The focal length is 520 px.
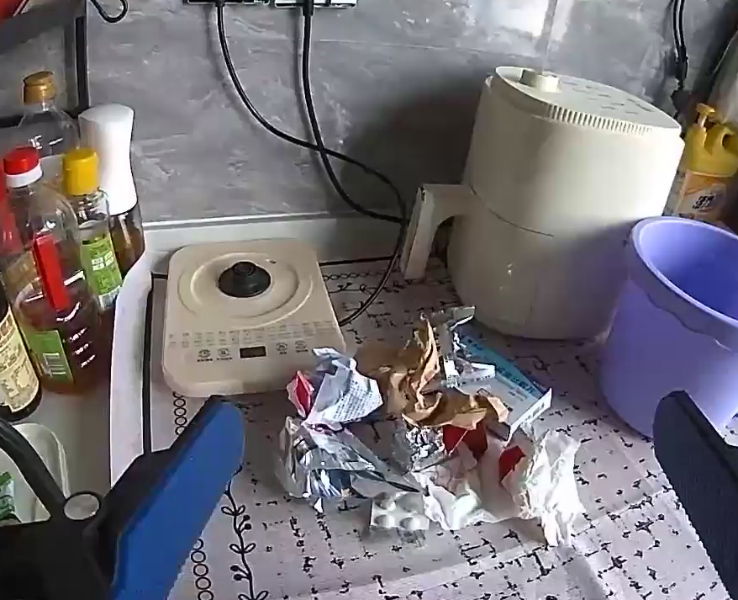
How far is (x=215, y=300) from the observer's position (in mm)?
513

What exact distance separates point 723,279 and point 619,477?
245 mm

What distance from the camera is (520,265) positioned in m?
0.49

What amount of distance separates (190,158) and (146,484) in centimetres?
51.7

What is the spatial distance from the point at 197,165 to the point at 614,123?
1.433 ft

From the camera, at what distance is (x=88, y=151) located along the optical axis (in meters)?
0.41

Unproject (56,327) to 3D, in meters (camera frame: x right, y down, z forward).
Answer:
(-0.268, 0.029, 0.383)

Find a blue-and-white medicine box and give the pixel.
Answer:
[506,389]

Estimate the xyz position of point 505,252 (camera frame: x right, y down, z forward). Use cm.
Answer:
(13.3, -4.6, 49.1)

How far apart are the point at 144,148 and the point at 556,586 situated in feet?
1.87

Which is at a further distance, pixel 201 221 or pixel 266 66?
pixel 201 221

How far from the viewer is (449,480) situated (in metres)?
0.39

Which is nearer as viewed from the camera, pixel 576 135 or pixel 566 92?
pixel 576 135

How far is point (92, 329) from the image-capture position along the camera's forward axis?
41.8 cm

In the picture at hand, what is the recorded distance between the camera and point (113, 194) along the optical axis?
1.527 feet

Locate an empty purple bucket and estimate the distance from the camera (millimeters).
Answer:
[708, 321], 325 millimeters

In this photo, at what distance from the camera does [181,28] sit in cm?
45.2

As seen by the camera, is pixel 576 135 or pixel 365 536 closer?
pixel 365 536

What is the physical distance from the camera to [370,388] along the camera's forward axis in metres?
0.39

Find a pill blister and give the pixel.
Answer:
(401,511)
